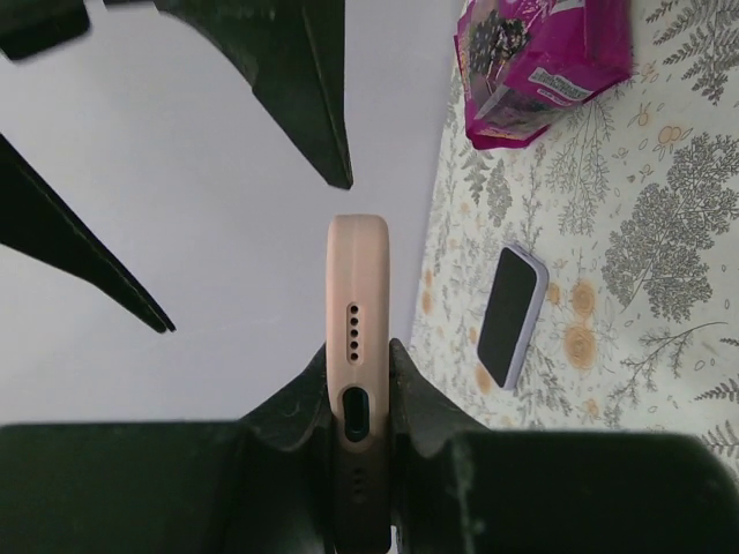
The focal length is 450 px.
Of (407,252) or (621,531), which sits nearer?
(621,531)

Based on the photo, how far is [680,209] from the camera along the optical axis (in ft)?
0.956

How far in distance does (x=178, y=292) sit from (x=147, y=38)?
33.5 centimetres

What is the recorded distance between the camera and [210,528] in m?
0.031

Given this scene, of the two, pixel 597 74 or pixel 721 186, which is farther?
pixel 597 74

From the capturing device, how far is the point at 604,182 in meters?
0.355

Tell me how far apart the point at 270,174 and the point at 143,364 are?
361mm

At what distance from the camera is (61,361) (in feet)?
2.164

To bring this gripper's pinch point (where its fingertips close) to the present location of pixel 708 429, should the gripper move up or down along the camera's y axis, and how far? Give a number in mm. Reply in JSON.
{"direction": "down", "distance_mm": 74}

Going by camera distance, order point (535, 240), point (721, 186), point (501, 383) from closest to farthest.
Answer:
point (721, 186) → point (535, 240) → point (501, 383)

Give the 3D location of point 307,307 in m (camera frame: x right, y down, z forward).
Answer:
(-0.103, 0.043, 0.734)

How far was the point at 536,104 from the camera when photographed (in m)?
0.364

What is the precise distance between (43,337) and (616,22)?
76.3 centimetres

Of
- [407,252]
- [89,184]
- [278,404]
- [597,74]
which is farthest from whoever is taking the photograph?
[407,252]

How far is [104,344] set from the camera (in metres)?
0.667

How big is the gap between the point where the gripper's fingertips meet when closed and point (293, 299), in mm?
584

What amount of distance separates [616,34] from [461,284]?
13.66 inches

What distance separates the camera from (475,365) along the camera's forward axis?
57.6 centimetres

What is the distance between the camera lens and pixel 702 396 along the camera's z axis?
28.0 cm

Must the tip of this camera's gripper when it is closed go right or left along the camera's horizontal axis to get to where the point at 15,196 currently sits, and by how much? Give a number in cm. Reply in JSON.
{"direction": "left", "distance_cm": 8.1}

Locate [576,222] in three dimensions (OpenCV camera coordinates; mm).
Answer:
(177, -51, 386)

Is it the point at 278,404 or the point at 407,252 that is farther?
the point at 407,252

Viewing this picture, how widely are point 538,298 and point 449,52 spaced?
14.89 inches

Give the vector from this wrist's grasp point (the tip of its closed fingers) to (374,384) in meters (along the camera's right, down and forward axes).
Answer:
(0.003, 0.000, -0.064)

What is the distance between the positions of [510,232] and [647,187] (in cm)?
17.7

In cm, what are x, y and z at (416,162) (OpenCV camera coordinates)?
(6.7, -17.7, 67.1)

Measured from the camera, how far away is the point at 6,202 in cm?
10.2
